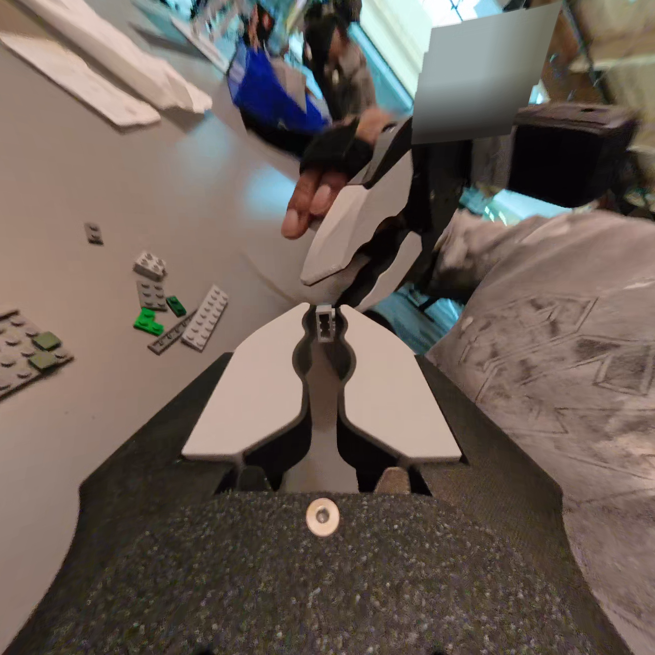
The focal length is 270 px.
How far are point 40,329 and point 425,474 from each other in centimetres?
19.1

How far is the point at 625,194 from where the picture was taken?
164.61 inches

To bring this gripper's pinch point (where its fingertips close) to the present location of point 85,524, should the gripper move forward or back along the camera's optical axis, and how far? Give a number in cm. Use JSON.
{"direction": "back", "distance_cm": 9.3}

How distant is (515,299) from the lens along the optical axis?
291mm

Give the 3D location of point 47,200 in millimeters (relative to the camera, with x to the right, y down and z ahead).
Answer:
(-192, -87, 188)

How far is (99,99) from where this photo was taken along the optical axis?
0.29 m

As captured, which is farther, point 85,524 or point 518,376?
point 518,376

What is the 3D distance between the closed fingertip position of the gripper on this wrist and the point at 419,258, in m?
0.10

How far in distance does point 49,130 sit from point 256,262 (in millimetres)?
193

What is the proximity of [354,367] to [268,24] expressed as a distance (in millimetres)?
1083

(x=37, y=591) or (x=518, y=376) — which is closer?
(x=37, y=591)

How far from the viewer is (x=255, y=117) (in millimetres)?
714

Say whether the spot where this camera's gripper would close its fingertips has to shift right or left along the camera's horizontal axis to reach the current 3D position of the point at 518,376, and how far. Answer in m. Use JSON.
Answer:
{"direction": "right", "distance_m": 0.169}

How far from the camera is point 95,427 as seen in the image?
136mm

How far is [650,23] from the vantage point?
2.78m

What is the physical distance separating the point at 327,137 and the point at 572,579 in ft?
0.63

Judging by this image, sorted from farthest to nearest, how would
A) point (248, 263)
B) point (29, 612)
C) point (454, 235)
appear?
point (454, 235), point (248, 263), point (29, 612)

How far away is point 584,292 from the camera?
0.25 metres

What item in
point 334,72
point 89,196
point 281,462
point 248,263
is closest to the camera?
point 281,462

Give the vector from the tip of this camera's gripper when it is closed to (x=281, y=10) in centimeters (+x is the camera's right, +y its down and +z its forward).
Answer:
(-68.7, -478.8, 400.9)

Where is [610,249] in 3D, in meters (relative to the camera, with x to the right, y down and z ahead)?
(0.260, -0.072, 0.252)

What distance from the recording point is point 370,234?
15.1 centimetres

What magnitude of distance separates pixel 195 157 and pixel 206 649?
0.46 meters

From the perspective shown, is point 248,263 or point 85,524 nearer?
point 85,524

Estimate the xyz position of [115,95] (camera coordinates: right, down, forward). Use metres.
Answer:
(-0.240, -0.263, 0.311)

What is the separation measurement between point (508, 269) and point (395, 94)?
5.79m

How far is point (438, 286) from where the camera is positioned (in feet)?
1.42
